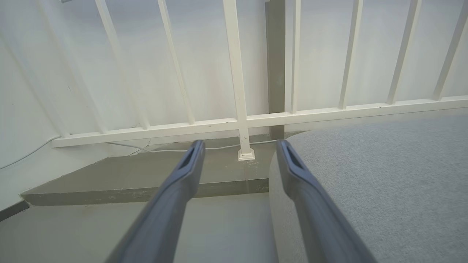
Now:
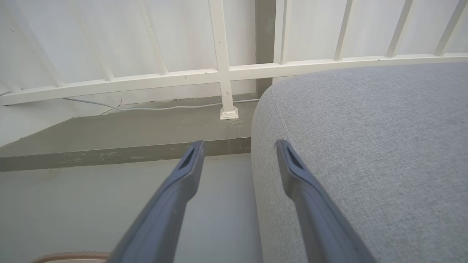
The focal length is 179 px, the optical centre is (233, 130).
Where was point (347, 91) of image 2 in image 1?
[345, 151]
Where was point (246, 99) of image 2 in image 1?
[262, 141]
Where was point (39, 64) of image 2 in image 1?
[86, 113]
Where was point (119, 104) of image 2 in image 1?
[147, 145]
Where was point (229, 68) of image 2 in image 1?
[246, 118]
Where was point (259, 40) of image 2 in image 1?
[271, 91]
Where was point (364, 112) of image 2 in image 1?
[357, 170]
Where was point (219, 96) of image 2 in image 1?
[236, 138]
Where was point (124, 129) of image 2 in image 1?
[153, 169]
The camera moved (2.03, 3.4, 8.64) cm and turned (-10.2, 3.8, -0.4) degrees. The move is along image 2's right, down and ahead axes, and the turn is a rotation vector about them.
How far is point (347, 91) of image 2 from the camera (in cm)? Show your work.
Same point in image 1: (345, 151)
Lens distortion: small
With the camera's turn undone = (345, 151) rotated by (10.2, -3.8, 0.4) degrees = (329, 120)
Disparity in y = 120 − 91 = 29 px
Pixels from centre = 120 − 130 = -10 px
Depth = (focal length × move down − pixels from centre × move ahead) / disparity = (179 × 3.4 − (-10) × 8.64) / 29 = (608.6 − (-86.4)) / 29 = 695 / 29 = 24.0 cm
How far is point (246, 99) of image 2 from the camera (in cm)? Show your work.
Same point in image 1: (262, 141)
Lens distortion: small
With the camera's turn undone = (262, 141) rotated by (10.2, -3.8, 0.4) degrees = (250, 109)
Disparity in y = 109 − 99 = 10 px
Pixels from centre = 109 − 130 = -21 px
Depth = (focal length × move down − pixels from centre × move ahead) / disparity = (179 × 3.4 − (-21) × 8.64) / 10 = (608.6 − (-181.44)) / 10 = 790.04 / 10 = 79.0 cm
